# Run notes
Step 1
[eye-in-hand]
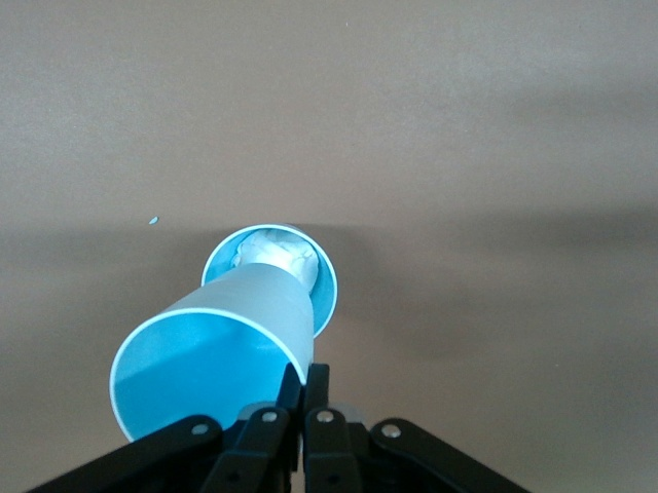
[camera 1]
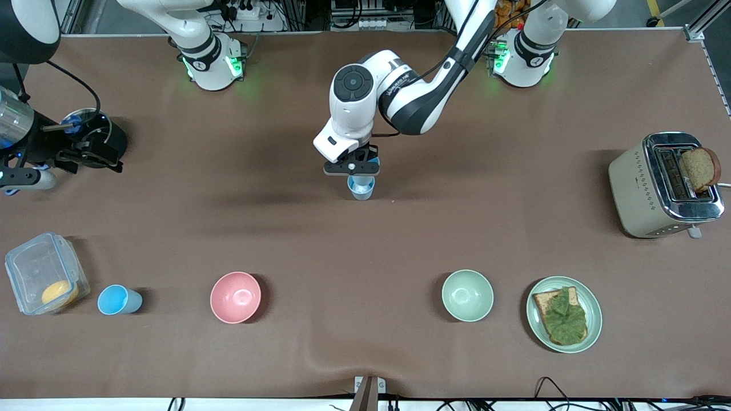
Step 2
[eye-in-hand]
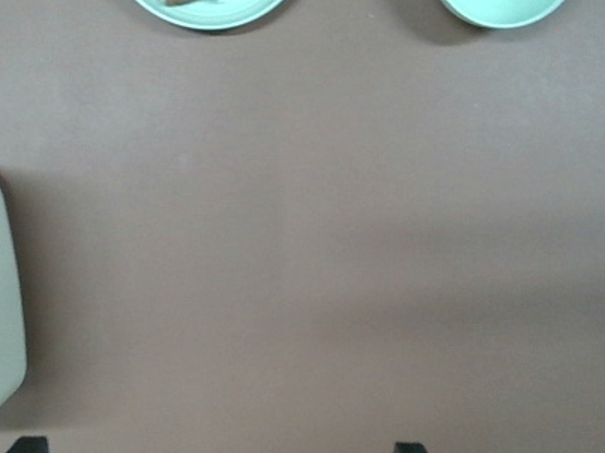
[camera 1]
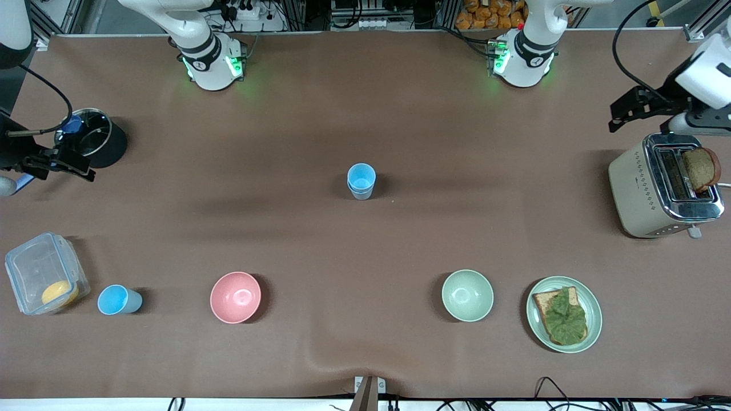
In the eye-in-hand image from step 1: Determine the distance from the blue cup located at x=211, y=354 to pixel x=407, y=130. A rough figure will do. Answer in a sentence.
The blue cup located at x=211, y=354 and pixel x=407, y=130 are 202mm apart.
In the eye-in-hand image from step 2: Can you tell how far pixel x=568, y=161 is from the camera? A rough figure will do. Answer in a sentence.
The camera sees pixel x=568, y=161 at a depth of 610mm.
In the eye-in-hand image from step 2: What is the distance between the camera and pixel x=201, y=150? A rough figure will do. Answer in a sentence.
The range from the camera to pixel x=201, y=150 is 578mm.
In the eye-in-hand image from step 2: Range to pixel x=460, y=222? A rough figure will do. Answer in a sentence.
From the lens, pixel x=460, y=222 is about 609mm away.
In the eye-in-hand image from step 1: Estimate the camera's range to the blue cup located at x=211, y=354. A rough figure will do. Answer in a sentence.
The distance between the lens and the blue cup located at x=211, y=354 is 199mm.
